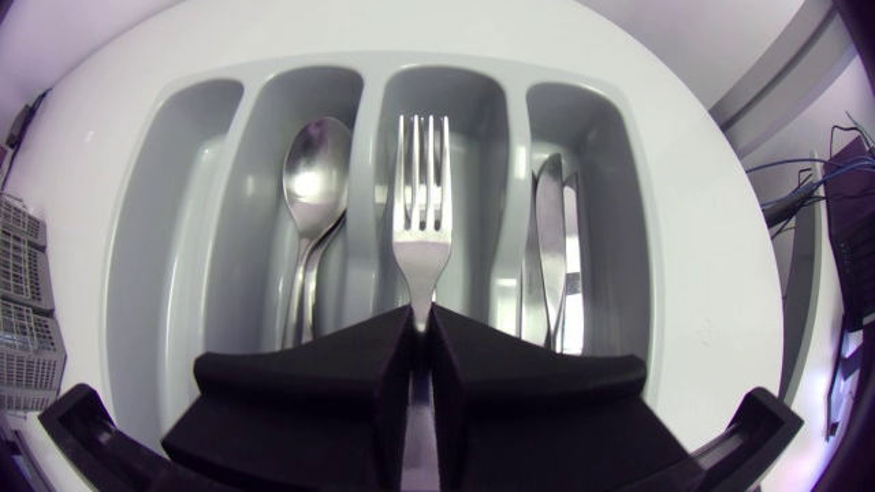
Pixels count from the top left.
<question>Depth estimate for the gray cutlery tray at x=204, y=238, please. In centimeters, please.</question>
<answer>roughly 10.8 centimeters</answer>
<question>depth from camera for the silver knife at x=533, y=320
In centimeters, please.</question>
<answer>roughly 14.8 centimeters</answer>
